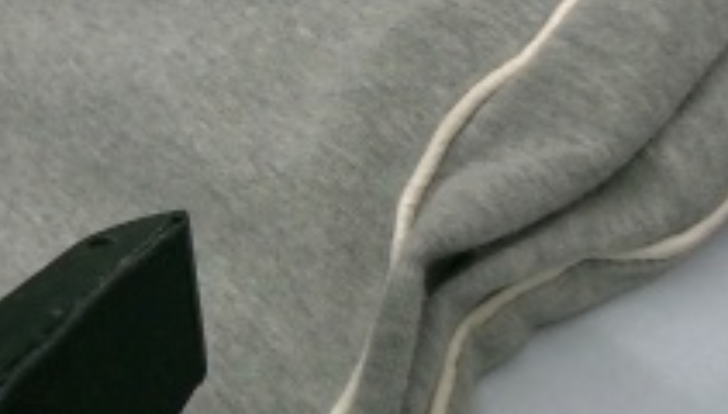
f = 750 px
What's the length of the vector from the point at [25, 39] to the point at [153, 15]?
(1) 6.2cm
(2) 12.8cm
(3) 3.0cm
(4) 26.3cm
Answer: (3) 3.0cm
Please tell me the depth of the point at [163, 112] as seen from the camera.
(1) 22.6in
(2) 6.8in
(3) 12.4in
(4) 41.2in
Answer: (2) 6.8in
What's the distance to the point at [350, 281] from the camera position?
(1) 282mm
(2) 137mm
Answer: (2) 137mm
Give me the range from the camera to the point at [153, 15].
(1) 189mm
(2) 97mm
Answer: (1) 189mm
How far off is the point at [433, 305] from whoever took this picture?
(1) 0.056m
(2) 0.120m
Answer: (2) 0.120m
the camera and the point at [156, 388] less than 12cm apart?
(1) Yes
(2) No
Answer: (1) Yes
